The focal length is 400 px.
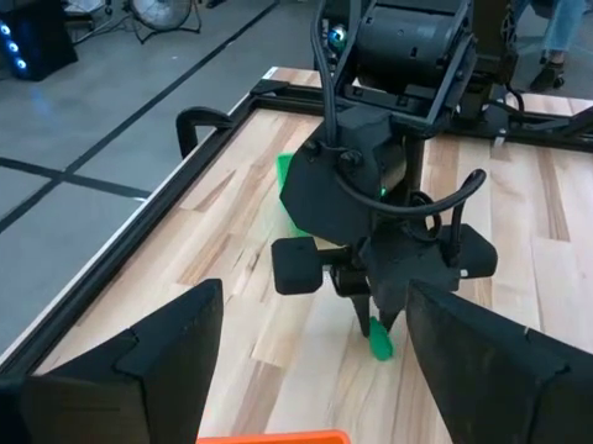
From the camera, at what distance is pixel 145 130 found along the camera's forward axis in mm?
2405

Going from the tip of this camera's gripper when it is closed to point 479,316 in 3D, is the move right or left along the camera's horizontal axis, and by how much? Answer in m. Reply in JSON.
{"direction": "right", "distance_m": 0.032}

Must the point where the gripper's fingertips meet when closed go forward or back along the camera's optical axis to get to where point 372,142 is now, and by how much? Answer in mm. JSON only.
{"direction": "forward", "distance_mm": 120}

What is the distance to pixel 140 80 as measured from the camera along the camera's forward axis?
2.96 meters

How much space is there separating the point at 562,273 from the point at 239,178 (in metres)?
0.42

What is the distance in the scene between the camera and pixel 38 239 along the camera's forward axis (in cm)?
171.6

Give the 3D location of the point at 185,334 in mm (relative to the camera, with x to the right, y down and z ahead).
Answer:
(-21, 21, 74)

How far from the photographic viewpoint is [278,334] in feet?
1.29

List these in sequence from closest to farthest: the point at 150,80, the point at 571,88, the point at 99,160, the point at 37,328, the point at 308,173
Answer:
1. the point at 308,173
2. the point at 37,328
3. the point at 99,160
4. the point at 571,88
5. the point at 150,80

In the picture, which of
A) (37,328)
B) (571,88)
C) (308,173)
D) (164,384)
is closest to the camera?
(164,384)

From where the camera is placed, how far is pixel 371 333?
37.8cm

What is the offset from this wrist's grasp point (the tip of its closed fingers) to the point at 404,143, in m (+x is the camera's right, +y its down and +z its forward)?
(0.067, -0.073, 0.162)

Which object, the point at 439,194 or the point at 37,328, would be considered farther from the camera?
the point at 439,194

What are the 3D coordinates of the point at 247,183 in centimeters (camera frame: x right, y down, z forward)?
(-7.1, -5.6, 57.6)

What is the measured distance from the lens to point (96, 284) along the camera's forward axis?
0.43 meters

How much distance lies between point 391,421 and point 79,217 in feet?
6.08

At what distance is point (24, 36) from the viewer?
2.88 meters

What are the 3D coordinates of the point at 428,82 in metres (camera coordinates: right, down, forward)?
(0.083, -0.089, 0.258)

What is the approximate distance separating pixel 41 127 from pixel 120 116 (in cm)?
49.8

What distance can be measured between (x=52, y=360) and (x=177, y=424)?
0.38 metres

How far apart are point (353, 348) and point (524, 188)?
13.87 inches

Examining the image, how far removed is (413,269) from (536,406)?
222mm

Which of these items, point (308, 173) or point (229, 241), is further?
point (229, 241)

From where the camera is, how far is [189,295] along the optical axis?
91 mm

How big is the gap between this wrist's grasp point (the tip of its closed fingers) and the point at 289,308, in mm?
314

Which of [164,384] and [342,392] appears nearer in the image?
[164,384]

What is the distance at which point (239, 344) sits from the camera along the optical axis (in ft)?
1.26
